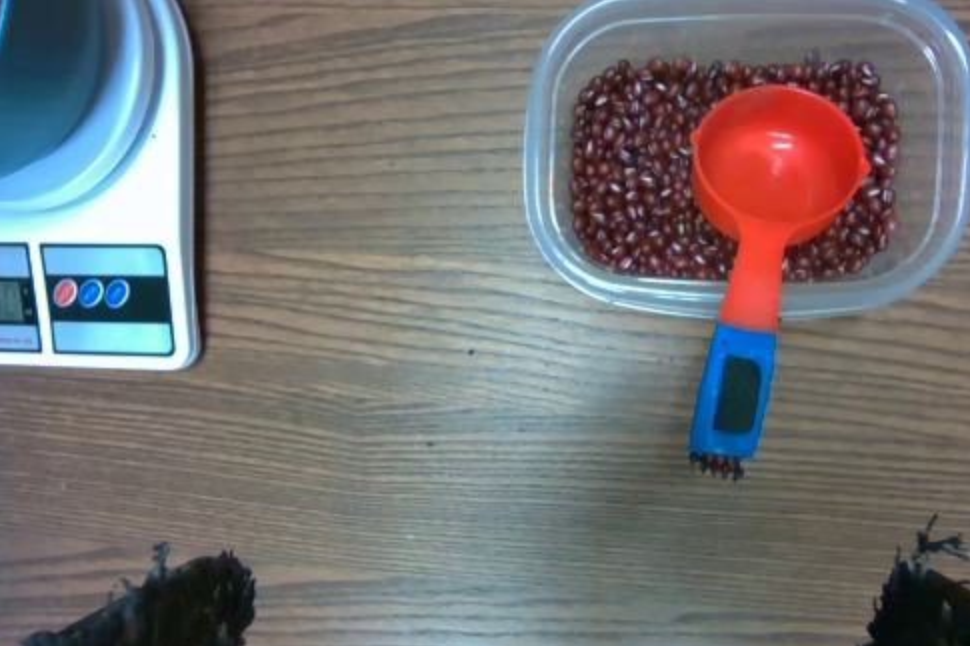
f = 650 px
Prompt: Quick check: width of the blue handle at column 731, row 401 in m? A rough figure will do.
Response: 0.02 metres.

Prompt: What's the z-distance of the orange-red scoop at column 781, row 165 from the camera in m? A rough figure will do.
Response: 0.27 metres.

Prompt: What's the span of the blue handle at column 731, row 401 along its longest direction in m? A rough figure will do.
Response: 0.04 metres.

